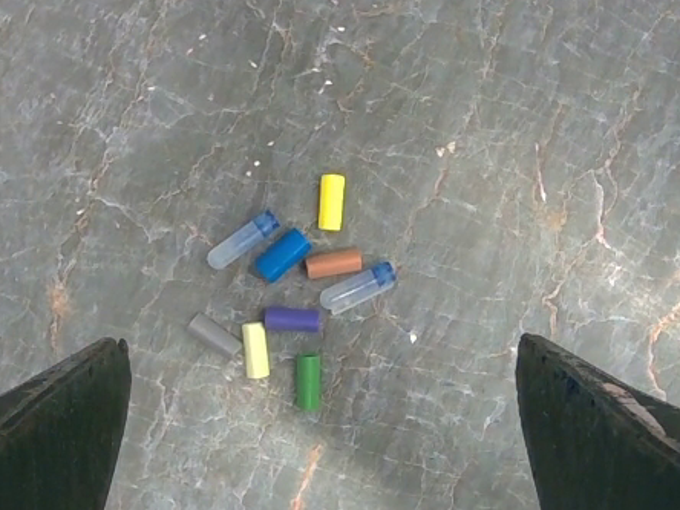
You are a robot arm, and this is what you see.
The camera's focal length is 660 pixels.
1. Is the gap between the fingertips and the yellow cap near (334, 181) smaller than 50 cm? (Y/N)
Y.
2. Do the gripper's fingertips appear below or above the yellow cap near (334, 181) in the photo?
Below.
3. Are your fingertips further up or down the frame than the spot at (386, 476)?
Up.
